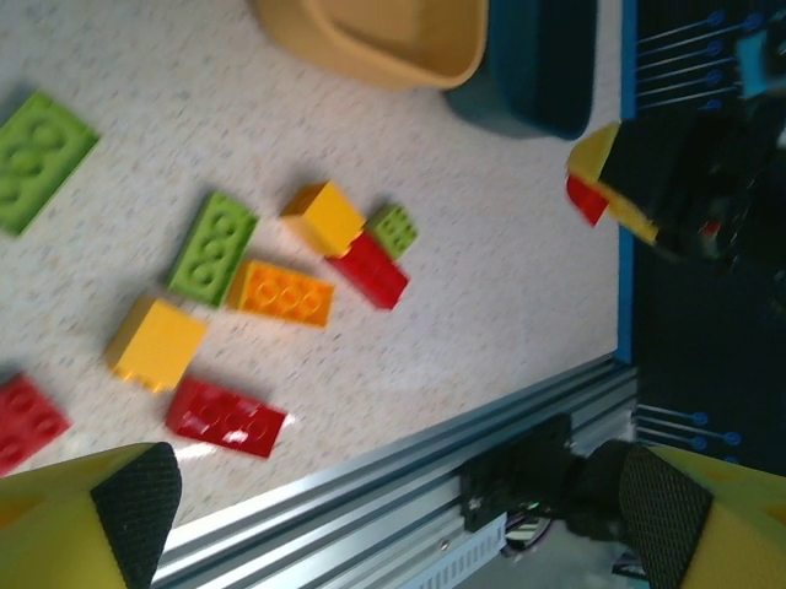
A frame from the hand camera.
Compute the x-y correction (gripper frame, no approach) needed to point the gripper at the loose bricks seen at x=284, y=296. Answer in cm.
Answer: 7.3 to the left, 6.5 down
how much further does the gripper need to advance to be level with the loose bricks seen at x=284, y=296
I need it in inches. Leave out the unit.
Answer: 7.8
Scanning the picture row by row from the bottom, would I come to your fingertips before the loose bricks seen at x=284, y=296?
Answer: yes
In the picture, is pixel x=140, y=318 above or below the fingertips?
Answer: above
